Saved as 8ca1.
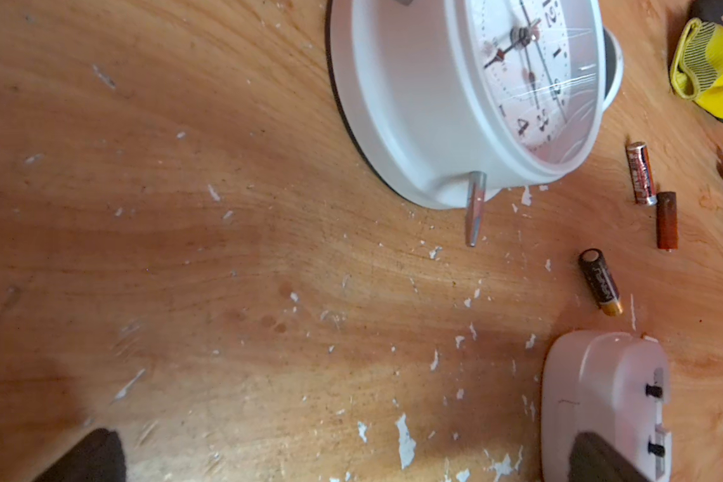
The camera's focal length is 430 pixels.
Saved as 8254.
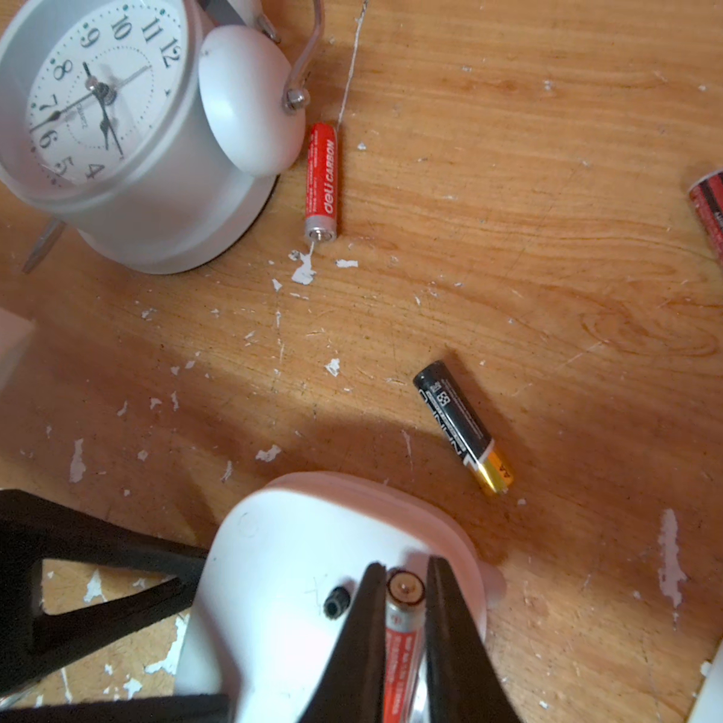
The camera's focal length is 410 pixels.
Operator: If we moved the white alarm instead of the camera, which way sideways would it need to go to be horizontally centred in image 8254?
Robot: right
